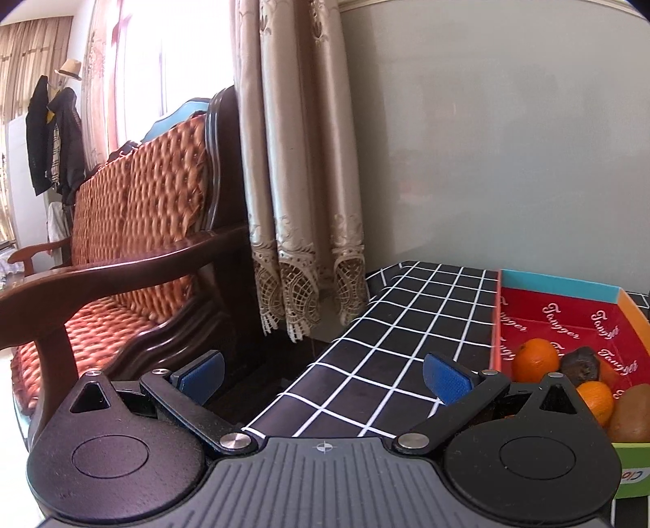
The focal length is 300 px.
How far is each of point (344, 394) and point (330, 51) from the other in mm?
530

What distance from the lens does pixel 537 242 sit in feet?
1.421

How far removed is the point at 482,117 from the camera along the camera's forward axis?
415 mm

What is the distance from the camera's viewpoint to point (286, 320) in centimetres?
57.8

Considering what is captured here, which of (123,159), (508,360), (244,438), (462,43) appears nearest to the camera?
(244,438)

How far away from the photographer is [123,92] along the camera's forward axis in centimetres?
114.8

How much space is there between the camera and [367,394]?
232mm

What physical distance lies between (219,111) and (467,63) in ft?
1.629

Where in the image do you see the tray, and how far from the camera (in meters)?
(561, 284), 0.267 meters

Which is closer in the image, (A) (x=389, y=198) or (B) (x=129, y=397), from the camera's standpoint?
(B) (x=129, y=397)

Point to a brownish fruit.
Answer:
(632, 414)

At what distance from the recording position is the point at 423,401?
0.710 feet

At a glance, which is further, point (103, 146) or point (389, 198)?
point (103, 146)

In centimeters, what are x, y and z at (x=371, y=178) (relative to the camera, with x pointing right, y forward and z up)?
(9.2, 56.9, 19.8)

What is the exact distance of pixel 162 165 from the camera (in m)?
0.670

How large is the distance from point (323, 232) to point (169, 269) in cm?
28.2

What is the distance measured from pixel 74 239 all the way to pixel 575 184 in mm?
2170

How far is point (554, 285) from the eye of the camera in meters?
0.272

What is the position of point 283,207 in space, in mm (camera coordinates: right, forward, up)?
(-69, 492, 120)
